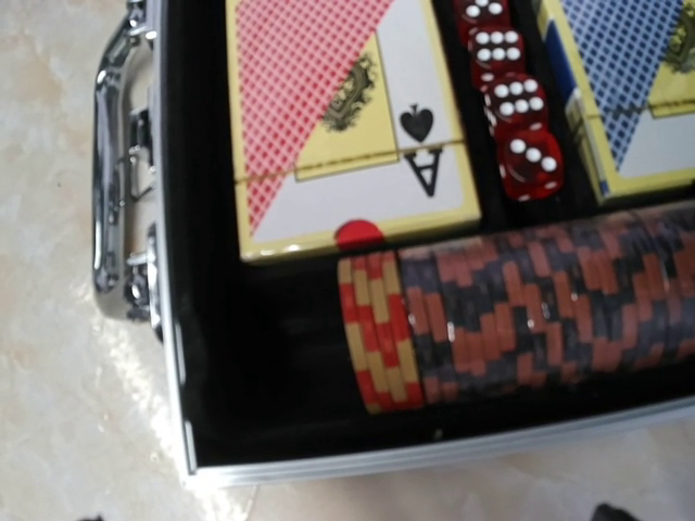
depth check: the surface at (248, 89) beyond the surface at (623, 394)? yes
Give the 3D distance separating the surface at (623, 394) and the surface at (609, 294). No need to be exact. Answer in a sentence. I'd say 3cm.
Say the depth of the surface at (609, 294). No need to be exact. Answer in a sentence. That's 11cm.
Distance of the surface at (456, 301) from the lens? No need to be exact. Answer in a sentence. The camera is 12cm from the surface at (456, 301).
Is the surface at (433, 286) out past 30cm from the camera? no
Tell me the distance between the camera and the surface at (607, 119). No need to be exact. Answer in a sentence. It's 14cm away.
